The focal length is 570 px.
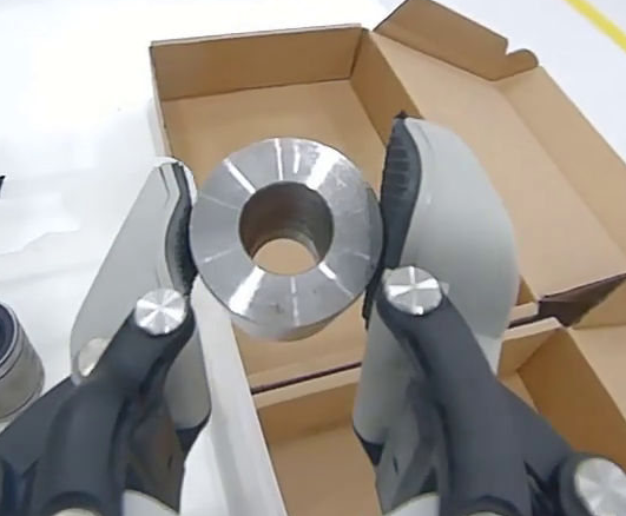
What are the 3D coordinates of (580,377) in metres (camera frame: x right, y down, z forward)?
(0.169, 0.075, 0.370)

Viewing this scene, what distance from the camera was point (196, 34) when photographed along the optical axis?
1.927ft

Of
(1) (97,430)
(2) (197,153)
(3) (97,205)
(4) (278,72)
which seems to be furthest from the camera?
(4) (278,72)

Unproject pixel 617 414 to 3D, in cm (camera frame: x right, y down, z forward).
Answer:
(18.1, 9.3, 34.9)

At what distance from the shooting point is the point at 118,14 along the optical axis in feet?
1.93

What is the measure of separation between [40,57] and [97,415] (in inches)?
22.53

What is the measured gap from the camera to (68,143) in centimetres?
48.6

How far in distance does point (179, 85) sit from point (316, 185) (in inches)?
17.52

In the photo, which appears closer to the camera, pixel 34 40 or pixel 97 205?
pixel 97 205

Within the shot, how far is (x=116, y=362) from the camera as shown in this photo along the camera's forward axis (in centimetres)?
8.4

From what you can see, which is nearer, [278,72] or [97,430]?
[97,430]

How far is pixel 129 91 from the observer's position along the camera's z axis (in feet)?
1.74

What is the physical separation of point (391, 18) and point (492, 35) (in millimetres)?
134

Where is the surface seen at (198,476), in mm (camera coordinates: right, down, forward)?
(-72, 132, 365)

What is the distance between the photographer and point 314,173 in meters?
0.12

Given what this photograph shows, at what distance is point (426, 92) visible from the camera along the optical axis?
1.656 ft

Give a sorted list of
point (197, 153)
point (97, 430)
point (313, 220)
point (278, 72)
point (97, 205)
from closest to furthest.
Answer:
point (97, 430) → point (313, 220) → point (97, 205) → point (197, 153) → point (278, 72)

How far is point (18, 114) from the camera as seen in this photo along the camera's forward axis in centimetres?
49.6

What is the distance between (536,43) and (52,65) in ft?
5.38

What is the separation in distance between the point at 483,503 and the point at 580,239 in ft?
1.61

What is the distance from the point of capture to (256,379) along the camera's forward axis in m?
0.33

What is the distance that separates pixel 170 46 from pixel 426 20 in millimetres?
256

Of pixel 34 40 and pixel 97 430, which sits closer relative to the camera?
pixel 97 430
